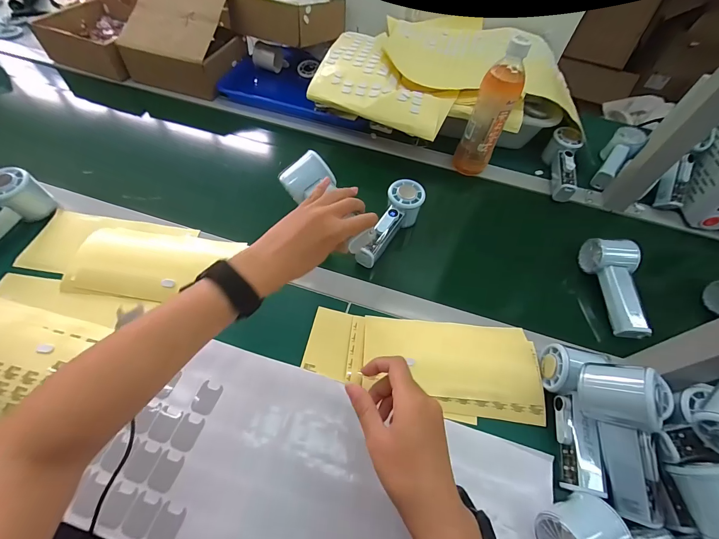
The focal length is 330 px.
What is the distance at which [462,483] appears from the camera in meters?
0.347

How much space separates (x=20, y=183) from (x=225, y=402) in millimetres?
426

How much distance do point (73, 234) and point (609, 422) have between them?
2.405ft

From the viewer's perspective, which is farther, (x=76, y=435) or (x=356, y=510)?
(x=356, y=510)

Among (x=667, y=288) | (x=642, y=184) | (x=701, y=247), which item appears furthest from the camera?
(x=667, y=288)

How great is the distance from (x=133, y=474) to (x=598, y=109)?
153.5 cm

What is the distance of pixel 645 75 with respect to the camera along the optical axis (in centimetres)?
179.5

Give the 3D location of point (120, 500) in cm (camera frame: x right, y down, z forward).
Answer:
(-22.9, 22.2, 31.2)

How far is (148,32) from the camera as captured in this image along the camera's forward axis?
26.18 inches

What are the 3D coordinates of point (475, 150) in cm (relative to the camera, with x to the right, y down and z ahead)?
(20.7, -21.1, 57.8)

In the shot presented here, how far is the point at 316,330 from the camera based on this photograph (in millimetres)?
428

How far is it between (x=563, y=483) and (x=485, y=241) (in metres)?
0.606

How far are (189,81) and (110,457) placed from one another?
0.680 meters

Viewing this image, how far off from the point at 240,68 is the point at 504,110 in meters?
0.578

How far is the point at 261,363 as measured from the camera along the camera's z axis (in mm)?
385

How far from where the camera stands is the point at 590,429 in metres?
0.353

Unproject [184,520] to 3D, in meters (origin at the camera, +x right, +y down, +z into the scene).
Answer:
(-0.165, 0.238, 0.307)

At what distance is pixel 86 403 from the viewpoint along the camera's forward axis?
0.238m

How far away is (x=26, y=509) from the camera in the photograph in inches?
7.95

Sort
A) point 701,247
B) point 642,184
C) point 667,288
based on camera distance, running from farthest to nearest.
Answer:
1. point 667,288
2. point 701,247
3. point 642,184

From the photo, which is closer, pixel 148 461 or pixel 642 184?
pixel 148 461

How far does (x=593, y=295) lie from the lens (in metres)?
0.503

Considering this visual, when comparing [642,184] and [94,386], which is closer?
[94,386]
